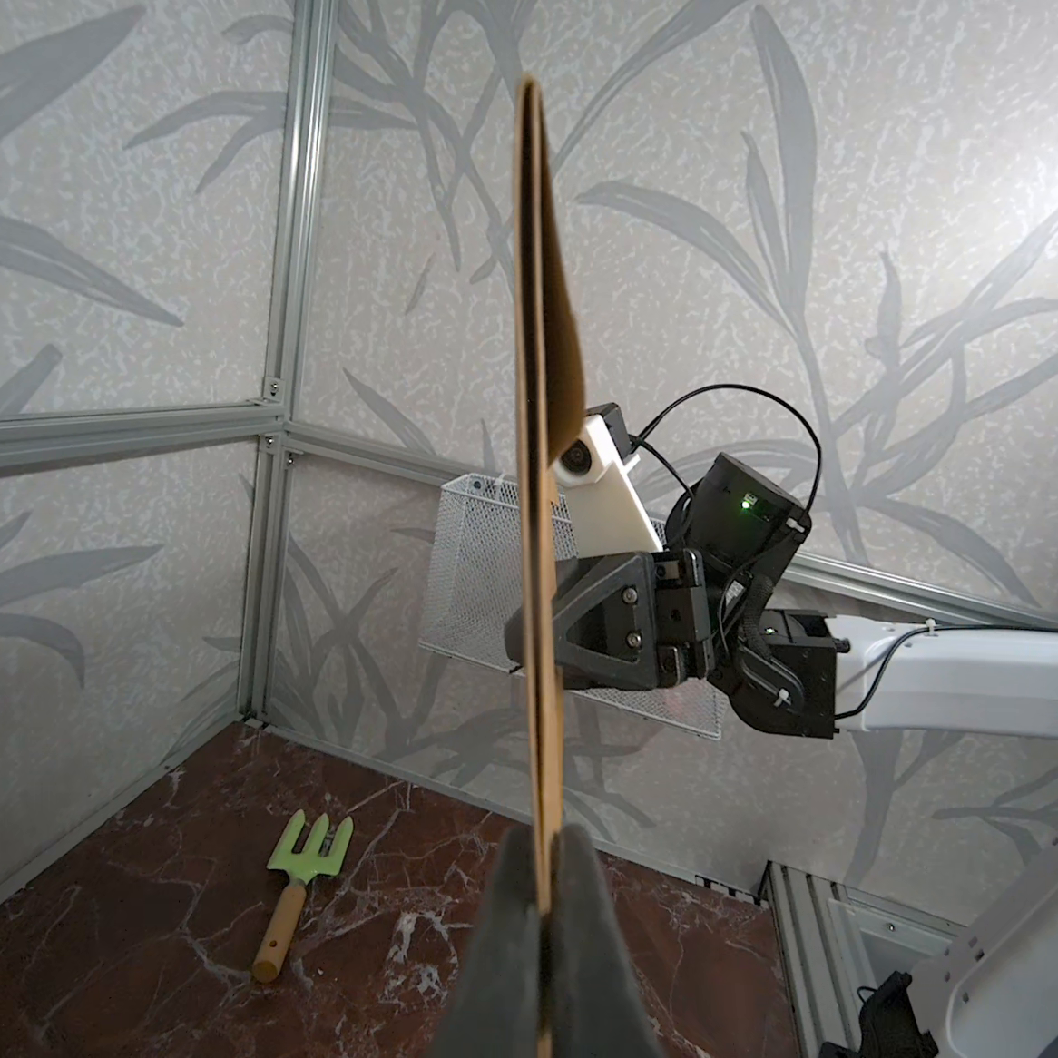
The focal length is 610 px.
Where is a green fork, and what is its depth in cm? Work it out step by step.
Position in the image: (305, 863)
Edge pixels: (252, 974), (327, 817)
Apparent size = √((327 − 252)² + (974 − 817)²) = 174 px
Physical size ≈ 17.0 cm
Depth = focal length × physical size ÷ apparent size = 610 × 17.0 ÷ 174 = 59.6 cm
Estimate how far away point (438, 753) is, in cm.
85.1
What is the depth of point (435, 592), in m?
0.68
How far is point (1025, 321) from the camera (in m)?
0.61
